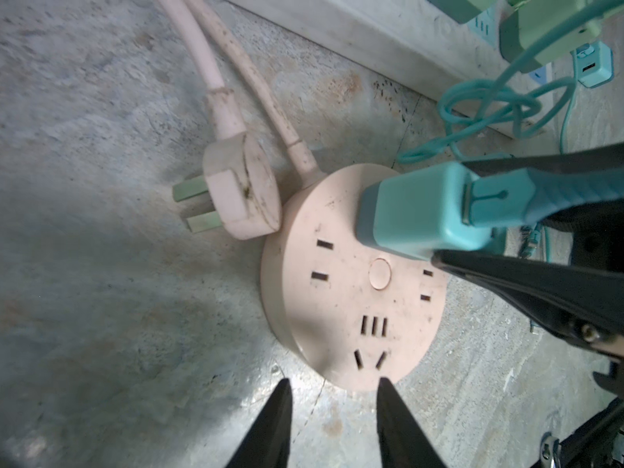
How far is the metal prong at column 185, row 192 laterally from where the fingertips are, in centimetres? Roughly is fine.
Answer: 6 centimetres to the left
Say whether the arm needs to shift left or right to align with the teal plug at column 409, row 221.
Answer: Right
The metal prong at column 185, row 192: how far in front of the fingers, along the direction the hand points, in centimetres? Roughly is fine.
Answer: About 5 centimetres
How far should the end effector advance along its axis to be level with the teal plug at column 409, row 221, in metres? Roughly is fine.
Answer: About 0.02 metres
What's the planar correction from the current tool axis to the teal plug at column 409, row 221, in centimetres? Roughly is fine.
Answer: 3 centimetres to the right, 5 centimetres up
